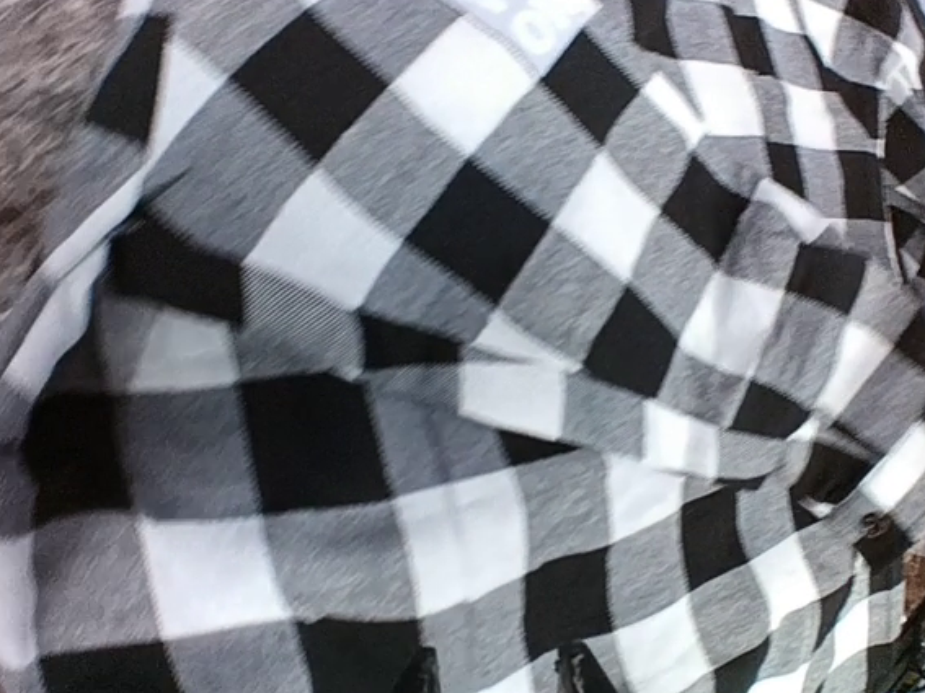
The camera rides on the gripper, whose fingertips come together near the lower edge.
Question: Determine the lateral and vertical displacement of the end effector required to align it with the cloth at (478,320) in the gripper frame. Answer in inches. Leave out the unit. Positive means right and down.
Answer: [-0.2, -1.2]

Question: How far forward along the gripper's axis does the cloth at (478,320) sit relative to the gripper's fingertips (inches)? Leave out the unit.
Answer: 3.9

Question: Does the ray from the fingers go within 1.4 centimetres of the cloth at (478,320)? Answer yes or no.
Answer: No

